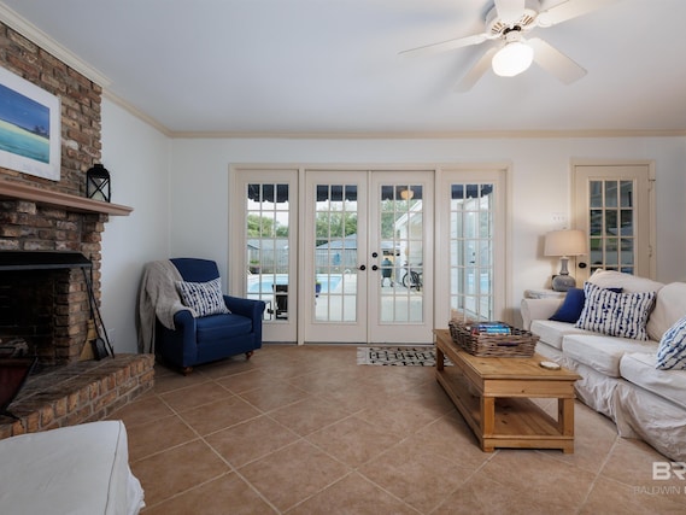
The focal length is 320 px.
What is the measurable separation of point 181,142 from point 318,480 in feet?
12.1

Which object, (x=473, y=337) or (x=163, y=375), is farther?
(x=163, y=375)

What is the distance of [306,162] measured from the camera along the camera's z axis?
370cm

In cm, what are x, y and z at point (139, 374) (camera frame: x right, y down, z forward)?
(-148, 85, 235)

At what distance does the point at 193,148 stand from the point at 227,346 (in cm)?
232

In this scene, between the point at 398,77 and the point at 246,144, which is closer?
the point at 398,77

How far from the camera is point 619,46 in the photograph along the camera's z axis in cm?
210

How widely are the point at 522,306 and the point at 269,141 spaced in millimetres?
3225

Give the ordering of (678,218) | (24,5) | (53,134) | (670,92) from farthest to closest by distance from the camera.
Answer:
(678,218)
(670,92)
(53,134)
(24,5)

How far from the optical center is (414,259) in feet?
12.2

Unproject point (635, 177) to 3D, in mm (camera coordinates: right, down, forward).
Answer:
(3282, -893, 3549)

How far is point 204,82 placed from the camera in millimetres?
2630

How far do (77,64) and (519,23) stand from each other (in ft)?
9.62

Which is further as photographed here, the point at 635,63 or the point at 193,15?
the point at 635,63

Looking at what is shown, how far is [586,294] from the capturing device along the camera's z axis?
104 inches

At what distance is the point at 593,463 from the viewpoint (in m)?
1.60

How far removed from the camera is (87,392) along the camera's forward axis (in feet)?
6.25

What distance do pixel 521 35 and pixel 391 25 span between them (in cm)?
74

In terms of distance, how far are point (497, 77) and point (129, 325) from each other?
3.87 metres

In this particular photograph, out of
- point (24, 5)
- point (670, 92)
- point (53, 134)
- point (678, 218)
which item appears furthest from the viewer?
point (678, 218)

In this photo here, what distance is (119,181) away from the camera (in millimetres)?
2914

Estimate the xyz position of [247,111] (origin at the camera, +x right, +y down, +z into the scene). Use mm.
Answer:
(-929, -1426, 3145)

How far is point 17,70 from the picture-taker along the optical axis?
2005 millimetres
